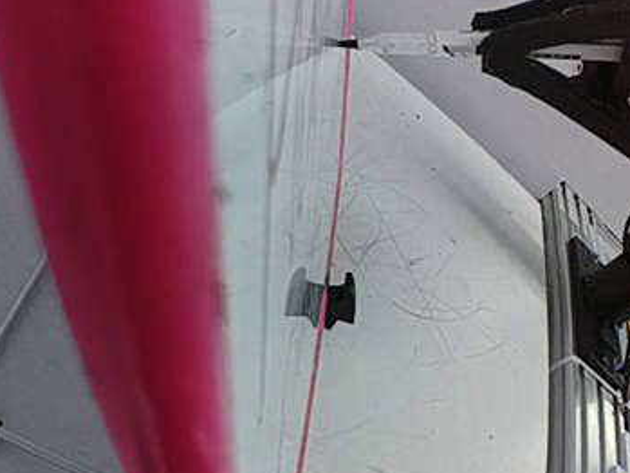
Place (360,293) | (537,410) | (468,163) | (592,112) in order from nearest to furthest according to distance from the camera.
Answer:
(592,112), (360,293), (537,410), (468,163)

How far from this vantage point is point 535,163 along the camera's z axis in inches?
28.95

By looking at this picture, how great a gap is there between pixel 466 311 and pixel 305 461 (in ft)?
0.725

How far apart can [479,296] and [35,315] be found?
359mm

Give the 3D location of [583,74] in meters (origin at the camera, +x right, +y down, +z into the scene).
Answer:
(0.111, -0.065, 0.230)

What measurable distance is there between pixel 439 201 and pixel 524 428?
8.60 inches

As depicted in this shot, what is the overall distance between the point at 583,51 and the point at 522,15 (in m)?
0.028

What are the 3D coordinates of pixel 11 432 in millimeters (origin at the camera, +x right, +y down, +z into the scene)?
(-120, 79, 217)

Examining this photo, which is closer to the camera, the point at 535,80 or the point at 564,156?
the point at 535,80

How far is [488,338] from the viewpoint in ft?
1.548

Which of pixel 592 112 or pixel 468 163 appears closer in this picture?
pixel 592 112

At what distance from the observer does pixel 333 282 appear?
0.393 metres

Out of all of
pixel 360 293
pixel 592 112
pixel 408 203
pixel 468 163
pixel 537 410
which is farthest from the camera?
pixel 468 163

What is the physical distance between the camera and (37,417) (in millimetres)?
228

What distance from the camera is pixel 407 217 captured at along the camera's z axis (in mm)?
502

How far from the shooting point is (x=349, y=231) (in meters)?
0.439

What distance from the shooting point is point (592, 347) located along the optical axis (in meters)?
0.544

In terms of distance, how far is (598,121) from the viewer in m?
0.220

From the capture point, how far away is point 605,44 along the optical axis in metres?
0.212

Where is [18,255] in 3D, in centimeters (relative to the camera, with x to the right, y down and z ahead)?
(-13.9, 0.9, 26.6)

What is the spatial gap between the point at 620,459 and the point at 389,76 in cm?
45.4

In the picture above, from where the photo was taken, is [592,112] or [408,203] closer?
[592,112]

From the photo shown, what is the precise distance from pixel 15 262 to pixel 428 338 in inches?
10.96
